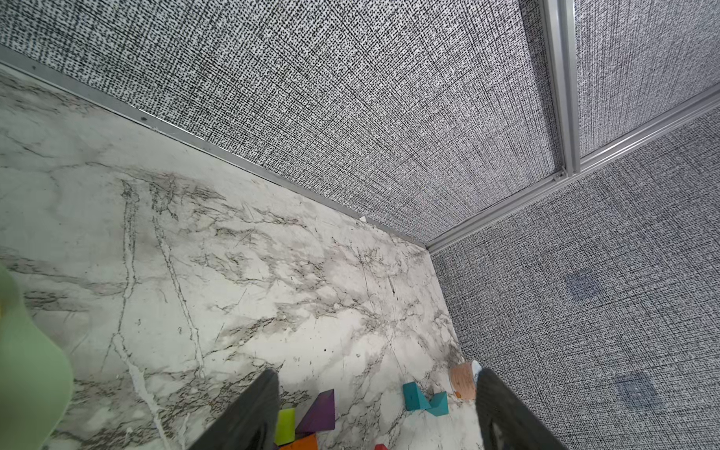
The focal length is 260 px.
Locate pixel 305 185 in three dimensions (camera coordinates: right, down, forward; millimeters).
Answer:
(-108, -74, 540)

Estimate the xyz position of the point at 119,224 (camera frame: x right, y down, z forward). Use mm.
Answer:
(-235, 0, 270)

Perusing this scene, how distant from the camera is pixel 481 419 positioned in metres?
0.083

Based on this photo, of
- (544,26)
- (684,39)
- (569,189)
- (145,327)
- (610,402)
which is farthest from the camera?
(569,189)

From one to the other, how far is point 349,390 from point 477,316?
20.48 inches

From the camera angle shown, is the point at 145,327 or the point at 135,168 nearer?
the point at 145,327

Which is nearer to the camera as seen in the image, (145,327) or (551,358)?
(145,327)

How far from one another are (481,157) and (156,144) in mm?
600

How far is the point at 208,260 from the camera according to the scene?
31.9 cm

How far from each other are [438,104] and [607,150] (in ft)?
1.731

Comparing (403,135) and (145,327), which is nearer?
(145,327)

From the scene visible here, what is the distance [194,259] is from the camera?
1.011 ft

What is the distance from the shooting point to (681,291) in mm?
529

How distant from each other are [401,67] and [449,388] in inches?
24.92

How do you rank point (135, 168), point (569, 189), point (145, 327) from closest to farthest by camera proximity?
1. point (145, 327)
2. point (135, 168)
3. point (569, 189)

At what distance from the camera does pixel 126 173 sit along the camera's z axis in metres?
0.295

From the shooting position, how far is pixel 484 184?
697 mm

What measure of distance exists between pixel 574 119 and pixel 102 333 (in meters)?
0.757

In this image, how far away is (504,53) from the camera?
1.368 feet

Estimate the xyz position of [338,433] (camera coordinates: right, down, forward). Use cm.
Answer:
(-2.8, 25.9, 34.5)

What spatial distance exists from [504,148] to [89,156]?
0.691 meters

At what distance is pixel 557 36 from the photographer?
0.366 metres

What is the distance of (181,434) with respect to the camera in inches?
9.25
